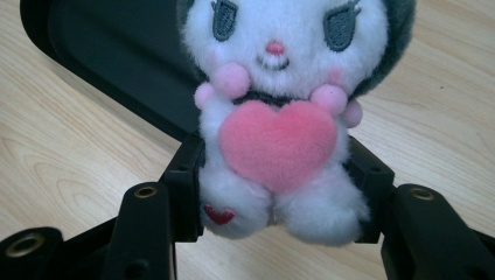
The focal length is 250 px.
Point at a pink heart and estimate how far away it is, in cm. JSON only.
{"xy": [277, 142], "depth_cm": 5.8}
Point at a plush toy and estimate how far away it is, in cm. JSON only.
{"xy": [290, 56], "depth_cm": 5.8}
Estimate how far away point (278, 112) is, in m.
0.06
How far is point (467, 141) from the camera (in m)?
0.20
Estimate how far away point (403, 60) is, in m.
0.22
